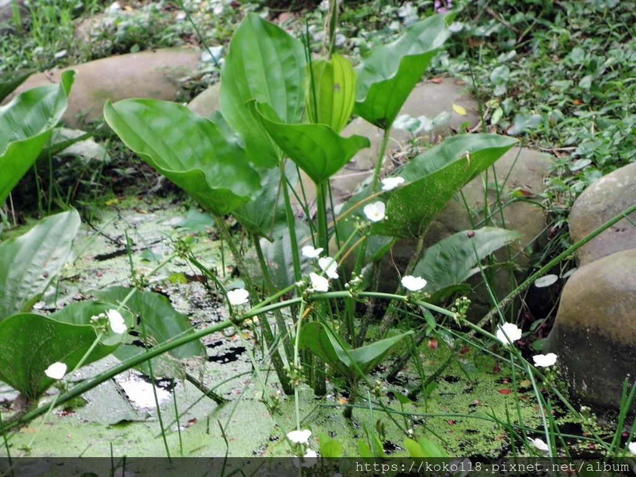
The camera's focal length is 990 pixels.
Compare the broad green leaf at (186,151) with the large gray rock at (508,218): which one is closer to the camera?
the broad green leaf
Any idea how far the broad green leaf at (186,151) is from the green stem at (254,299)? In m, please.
approx. 0.25m
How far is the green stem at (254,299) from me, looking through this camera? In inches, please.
approx. 61in
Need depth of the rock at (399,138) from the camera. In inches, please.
approx. 84in
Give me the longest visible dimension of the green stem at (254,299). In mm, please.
approx. 305mm
